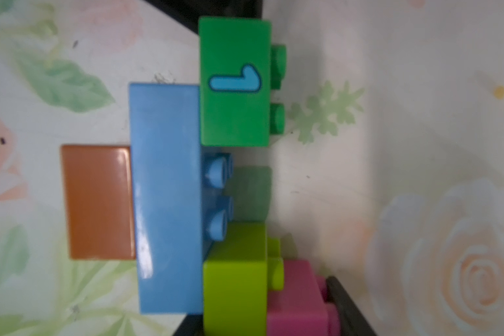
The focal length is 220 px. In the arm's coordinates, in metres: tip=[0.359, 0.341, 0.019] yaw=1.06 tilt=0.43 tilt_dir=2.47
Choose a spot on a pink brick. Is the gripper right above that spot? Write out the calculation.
Pink brick: at (298, 305)
Spot straight below the gripper: (274, 285)
Offset right in the picture ≈ 0.006 m
Offset up in the picture ≈ 0.006 m (measured parallel to the ground, though from here the point appears below the landing spot)
Picture right, in the arm's axes = (cos(yaw), sin(yaw)) = (cos(1.06), sin(1.06)) = (0.489, 0.872)
Picture up, in the arm's axes = (-sin(yaw), cos(yaw)) = (-0.872, 0.489)
Move = offset right · picture right + offset up · picture up = 0.006 · (0.489, 0.872) + 0.006 · (-0.872, 0.489) = (-0.002, 0.008) m
Goal = tip + move = (0.359, 0.341) + (-0.002, 0.008) = (0.357, 0.349) m
Distance to move = √((-0.002)² + 0.008²) = 0.008 m
Lined up (within 0.02 m)? 0.008 < 0.02, so yes
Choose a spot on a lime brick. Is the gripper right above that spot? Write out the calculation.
Lime brick: at (235, 277)
Spot straight below the gripper: (274, 285)
Offset right in the picture ≈ -0.014 m
Offset up in the picture ≈ 0.017 m
Picture right, in the arm's axes = (cos(yaw), sin(yaw)) = (cos(1.06), sin(1.06)) = (0.489, 0.872)
Picture up, in the arm's axes = (-sin(yaw), cos(yaw)) = (-0.872, 0.489)
Move = offset right · picture right + offset up · picture up = -0.014 · (0.489, 0.872) + 0.017 · (-0.872, 0.489) = (-0.022, -0.004) m
Goal = tip + move = (0.359, 0.341) + (-0.022, -0.004) = (0.337, 0.337) m
Distance to move = √((-0.022)² + (-0.004)²) = 0.022 m
Lined up (within 0.02 m)? 0.022 ≥ 0.02, so no
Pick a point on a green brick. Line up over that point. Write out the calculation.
Green brick: at (235, 80)
Spot straight below the gripper: (274, 285)
Offset right in the picture ≈ -0.014 m
Offset up in the picture ≈ 0.075 m
Picture right, in the arm's axes = (cos(yaw), sin(yaw)) = (cos(1.06), sin(1.06)) = (0.489, 0.872)
Picture up, in the arm's axes = (-sin(yaw), cos(yaw)) = (-0.872, 0.489)
Move = offset right · picture right + offset up · picture up = -0.014 · (0.489, 0.872) + 0.075 · (-0.872, 0.489) = (-0.072, 0.024) m
Goal = tip + move = (0.359, 0.341) + (-0.072, 0.024) = (0.287, 0.365) m
Distance to move = √((-0.072)² + 0.024²) = 0.076 m
Already lined up (within 0.02 m)? 0.076 ≥ 0.02, so no
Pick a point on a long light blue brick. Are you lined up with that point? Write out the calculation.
Long light blue brick: at (168, 193)
Spot straight below the gripper: (274, 285)
Offset right in the picture ≈ -0.034 m
Offset up in the picture ≈ 0.043 m
Picture right, in the arm's axes = (cos(yaw), sin(yaw)) = (cos(1.06), sin(1.06)) = (0.489, 0.872)
Picture up, in the arm's axes = (-sin(yaw), cos(yaw)) = (-0.872, 0.489)
Move = offset right · picture right + offset up · picture up = -0.034 · (0.489, 0.872) + 0.043 · (-0.872, 0.489) = (-0.054, -0.009) m
Goal = tip + move = (0.359, 0.341) + (-0.054, -0.009) = (0.305, 0.332) m
Distance to move = √((-0.054)² + (-0.009)²) = 0.055 m
Lined up (within 0.02 m)? 0.055 ≥ 0.02, so no
